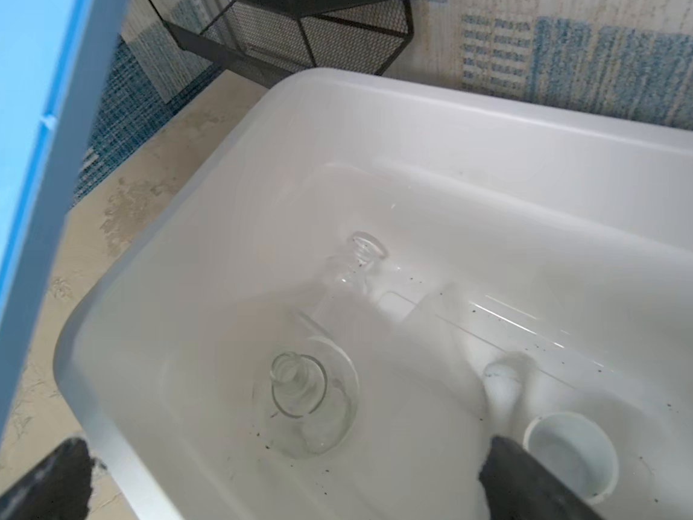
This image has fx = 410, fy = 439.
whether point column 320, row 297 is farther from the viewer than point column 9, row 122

yes

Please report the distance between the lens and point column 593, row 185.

about 213 mm

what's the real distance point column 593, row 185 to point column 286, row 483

about 268 mm

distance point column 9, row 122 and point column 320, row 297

about 286 mm

